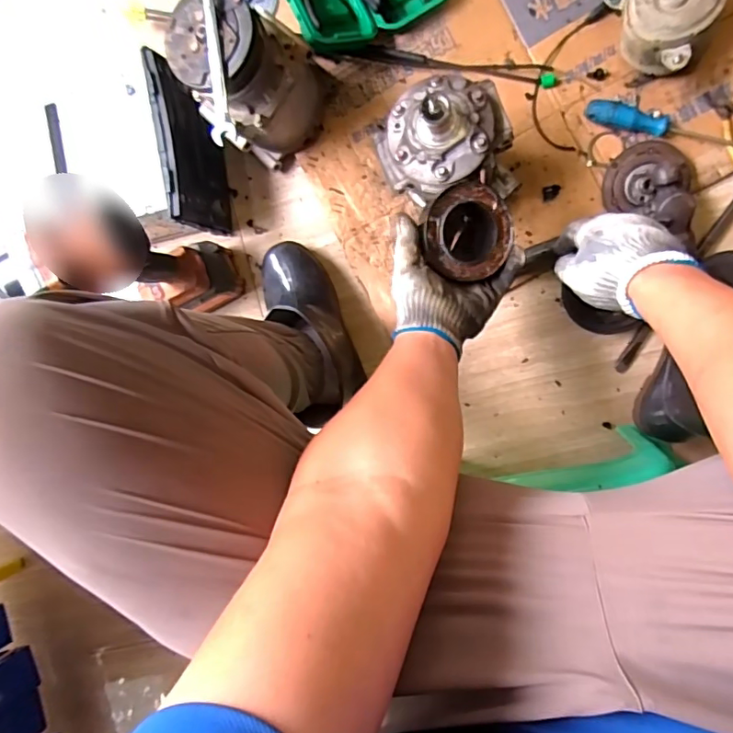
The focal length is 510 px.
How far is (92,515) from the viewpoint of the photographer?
0.885 ft

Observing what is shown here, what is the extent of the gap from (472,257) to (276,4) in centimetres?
50.2

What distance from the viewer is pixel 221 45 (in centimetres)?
55.3

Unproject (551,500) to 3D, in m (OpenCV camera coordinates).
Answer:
(0.128, 0.093, 0.351)

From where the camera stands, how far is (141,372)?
0.971 feet

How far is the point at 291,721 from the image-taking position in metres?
0.188

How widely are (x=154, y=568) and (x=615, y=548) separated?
0.886ft

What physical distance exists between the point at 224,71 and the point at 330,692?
1.898ft

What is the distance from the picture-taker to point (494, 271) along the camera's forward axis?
532 mm

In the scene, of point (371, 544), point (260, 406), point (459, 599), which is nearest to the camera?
point (371, 544)

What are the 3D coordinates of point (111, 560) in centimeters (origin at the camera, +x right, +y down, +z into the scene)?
(-13.7, 10.5, 27.9)

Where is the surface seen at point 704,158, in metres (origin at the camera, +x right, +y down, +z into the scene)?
(0.412, -0.253, 0.622)

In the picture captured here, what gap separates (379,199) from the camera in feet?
2.363

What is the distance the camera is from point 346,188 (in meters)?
0.725

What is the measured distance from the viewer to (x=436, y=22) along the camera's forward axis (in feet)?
2.284

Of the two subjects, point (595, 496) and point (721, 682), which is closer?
point (721, 682)

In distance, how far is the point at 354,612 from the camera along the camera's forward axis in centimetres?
22.4

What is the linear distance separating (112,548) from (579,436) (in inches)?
22.77

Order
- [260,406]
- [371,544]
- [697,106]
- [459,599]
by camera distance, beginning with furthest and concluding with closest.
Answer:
[697,106]
[260,406]
[459,599]
[371,544]

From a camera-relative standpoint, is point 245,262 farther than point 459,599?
Yes

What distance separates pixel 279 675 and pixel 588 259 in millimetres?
404

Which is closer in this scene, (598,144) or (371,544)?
(371,544)

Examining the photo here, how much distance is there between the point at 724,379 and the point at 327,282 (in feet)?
1.637
